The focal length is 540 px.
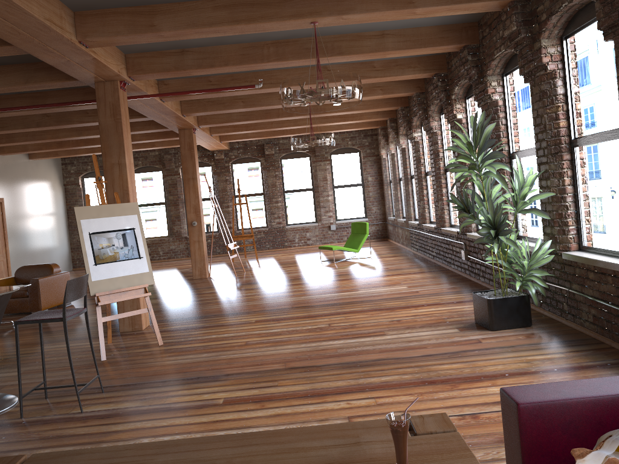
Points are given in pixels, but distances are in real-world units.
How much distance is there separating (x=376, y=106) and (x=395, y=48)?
442 centimetres

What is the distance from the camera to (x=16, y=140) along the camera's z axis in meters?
10.9

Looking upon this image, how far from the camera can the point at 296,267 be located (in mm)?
11276

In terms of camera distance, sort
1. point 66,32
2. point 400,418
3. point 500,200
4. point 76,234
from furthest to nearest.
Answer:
point 76,234 > point 500,200 > point 66,32 > point 400,418

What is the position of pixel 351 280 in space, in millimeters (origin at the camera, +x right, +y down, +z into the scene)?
(699, 1221, 8906)

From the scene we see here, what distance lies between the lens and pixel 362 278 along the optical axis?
8.98 meters

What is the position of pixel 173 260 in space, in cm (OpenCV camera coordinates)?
(-401, 156, 1577)

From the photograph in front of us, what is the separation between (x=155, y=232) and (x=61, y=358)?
10.6 metres

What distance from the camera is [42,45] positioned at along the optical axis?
16.4 feet

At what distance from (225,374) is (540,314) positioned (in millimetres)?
3274

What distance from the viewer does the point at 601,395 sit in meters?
1.96

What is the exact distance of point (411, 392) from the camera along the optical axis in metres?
3.74

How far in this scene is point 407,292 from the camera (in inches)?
291

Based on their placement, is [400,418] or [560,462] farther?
[560,462]

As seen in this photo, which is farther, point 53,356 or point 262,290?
point 262,290

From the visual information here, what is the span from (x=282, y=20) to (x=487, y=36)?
2656mm

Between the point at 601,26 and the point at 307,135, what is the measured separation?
5.65m

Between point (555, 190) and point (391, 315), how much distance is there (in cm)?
224

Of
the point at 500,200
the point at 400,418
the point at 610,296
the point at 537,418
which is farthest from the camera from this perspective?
the point at 500,200

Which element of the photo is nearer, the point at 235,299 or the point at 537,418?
the point at 537,418

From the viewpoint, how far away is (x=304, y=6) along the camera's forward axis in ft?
16.7

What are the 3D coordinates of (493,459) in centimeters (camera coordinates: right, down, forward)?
(94, 129, 273)

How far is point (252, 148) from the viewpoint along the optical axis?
51.6 ft
